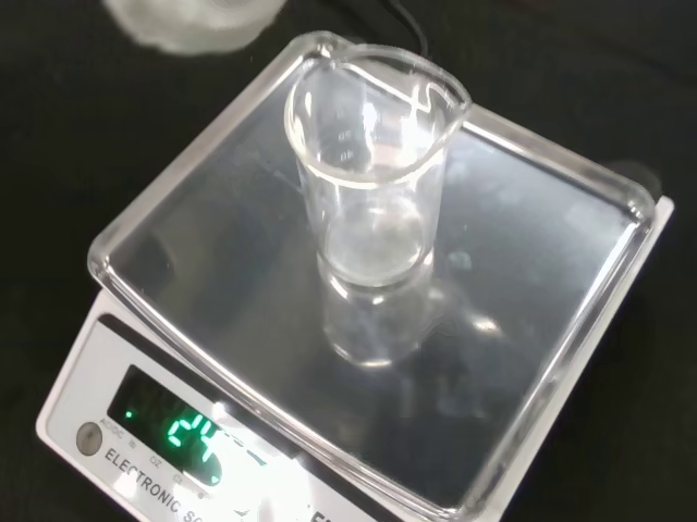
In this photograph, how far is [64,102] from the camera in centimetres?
41.2

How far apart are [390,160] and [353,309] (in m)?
0.061

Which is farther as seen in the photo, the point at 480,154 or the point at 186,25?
the point at 186,25

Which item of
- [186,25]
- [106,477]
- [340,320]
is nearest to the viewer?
[340,320]

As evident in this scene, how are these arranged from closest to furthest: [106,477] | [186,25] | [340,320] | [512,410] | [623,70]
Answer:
[512,410] < [340,320] < [106,477] < [623,70] < [186,25]

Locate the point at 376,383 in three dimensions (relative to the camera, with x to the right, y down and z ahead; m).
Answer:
(0.009, 0.046, 0.249)

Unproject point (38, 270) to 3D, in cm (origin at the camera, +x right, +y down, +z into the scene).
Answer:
(-16.8, 0.4, 36.0)

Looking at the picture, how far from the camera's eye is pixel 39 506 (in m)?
0.304

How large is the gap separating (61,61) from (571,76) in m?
0.317

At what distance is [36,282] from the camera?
0.356 meters

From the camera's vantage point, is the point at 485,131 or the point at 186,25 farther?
the point at 186,25

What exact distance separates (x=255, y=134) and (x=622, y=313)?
0.650 feet

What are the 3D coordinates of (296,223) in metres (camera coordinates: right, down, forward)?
(-0.023, -0.017, 0.282)

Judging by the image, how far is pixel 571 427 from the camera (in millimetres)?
307

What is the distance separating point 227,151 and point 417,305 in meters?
0.112

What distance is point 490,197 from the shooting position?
284mm

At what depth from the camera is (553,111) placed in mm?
388

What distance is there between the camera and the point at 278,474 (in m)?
0.263

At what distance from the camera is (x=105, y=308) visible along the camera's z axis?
0.957ft

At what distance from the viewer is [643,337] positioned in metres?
0.324

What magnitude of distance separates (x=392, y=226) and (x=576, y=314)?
0.260ft

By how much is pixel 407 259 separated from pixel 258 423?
3.53 inches

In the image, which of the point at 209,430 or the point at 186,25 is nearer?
the point at 209,430
